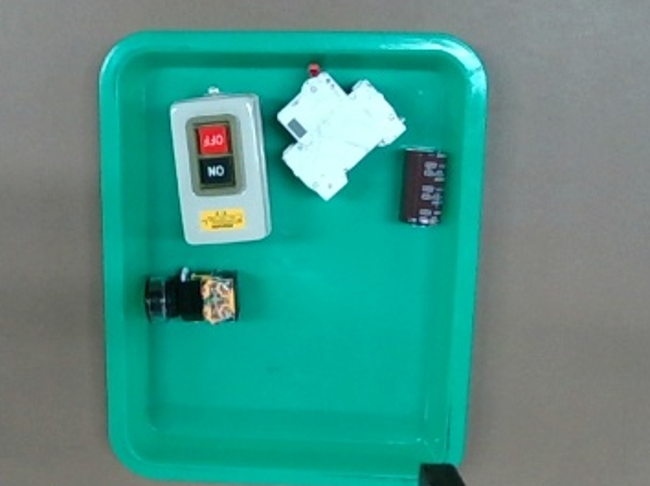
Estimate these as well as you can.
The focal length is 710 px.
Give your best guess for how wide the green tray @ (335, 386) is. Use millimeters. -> 262 millimeters
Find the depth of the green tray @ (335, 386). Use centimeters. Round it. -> 54 centimeters
